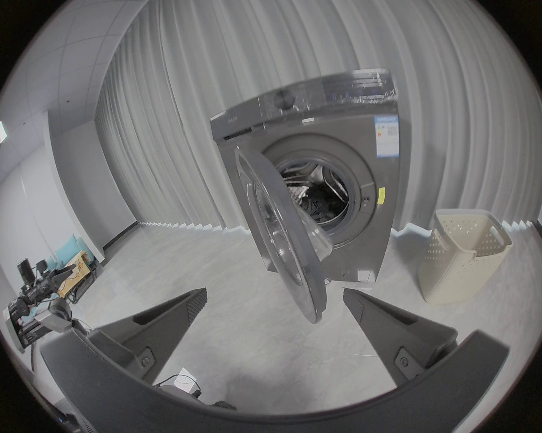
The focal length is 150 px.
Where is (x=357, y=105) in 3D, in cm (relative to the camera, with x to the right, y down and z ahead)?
(21.5, -27.9, 28.1)

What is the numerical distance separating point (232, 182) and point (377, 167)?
1.684ft

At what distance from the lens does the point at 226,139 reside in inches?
18.67

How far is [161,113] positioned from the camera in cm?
96.0

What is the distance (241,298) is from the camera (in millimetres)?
744

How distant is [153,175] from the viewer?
1.511 m

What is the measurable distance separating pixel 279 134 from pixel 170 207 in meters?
1.909

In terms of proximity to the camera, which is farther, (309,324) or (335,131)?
(309,324)

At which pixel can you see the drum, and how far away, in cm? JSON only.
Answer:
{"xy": [316, 194], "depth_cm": 71.3}

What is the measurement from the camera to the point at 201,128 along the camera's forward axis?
93.0 centimetres

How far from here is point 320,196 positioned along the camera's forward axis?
0.696 metres

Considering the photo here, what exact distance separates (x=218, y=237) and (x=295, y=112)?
1291mm

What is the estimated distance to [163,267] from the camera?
115.5 centimetres

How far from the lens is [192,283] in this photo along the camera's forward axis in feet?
3.021

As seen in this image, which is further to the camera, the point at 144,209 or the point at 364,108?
the point at 144,209

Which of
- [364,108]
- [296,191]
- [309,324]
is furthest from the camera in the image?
[296,191]

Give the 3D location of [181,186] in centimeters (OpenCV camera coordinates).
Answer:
(-95.7, -32.0, 139.8)

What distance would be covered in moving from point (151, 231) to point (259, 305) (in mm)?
2510
